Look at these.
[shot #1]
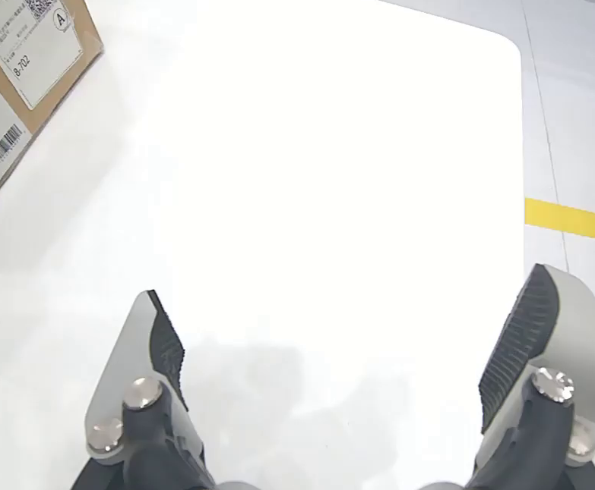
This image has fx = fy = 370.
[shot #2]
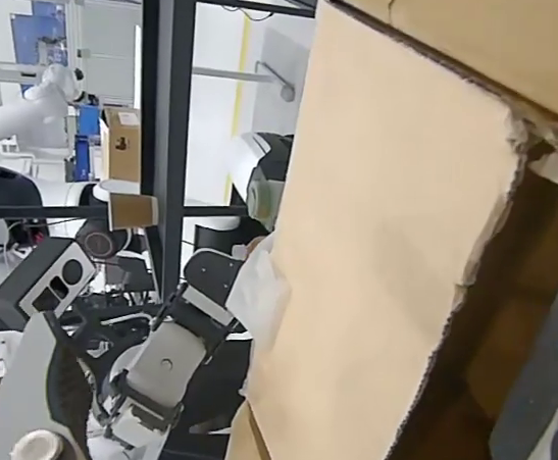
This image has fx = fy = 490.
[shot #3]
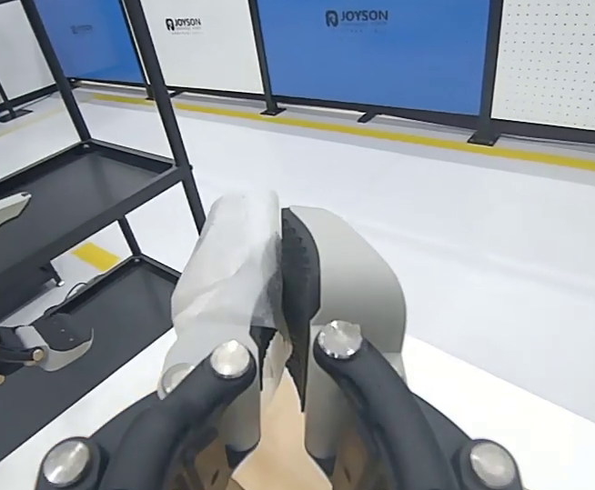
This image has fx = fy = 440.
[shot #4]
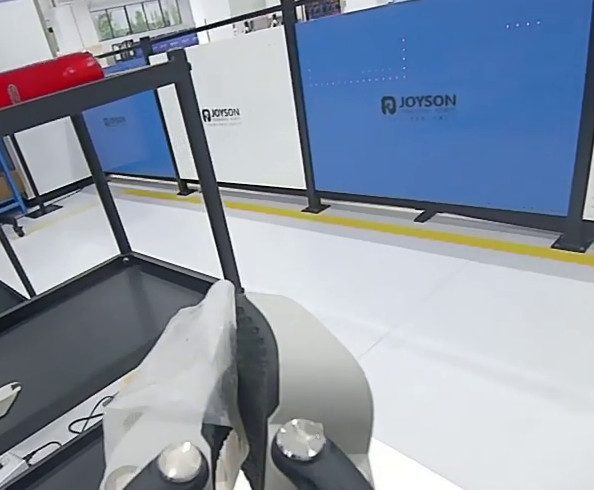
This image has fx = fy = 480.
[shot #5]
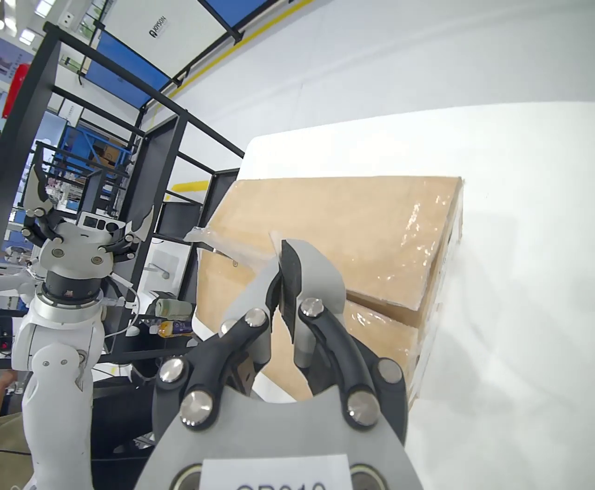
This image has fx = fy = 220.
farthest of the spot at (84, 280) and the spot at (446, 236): The spot at (84, 280)
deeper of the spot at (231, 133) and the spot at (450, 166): The spot at (231, 133)
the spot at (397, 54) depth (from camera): 1100 mm
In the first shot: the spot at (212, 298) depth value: 249 mm
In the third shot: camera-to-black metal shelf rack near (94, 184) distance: 788 mm
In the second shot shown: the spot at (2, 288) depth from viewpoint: 334 mm
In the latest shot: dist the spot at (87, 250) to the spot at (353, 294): 305 mm
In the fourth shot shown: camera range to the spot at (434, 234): 2534 mm
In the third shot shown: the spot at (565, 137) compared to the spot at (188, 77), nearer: The spot at (565, 137)
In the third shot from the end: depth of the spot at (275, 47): 2689 mm
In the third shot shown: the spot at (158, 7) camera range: 2976 mm
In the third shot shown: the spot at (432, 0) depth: 2057 mm
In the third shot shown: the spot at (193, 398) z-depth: 79 mm
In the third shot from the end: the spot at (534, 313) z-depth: 1365 mm
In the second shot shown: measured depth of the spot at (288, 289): 214 mm
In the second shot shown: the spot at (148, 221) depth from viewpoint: 890 mm
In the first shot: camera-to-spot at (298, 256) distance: 262 mm
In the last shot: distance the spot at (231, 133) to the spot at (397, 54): 1309 mm
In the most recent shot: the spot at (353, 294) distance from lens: 205 mm
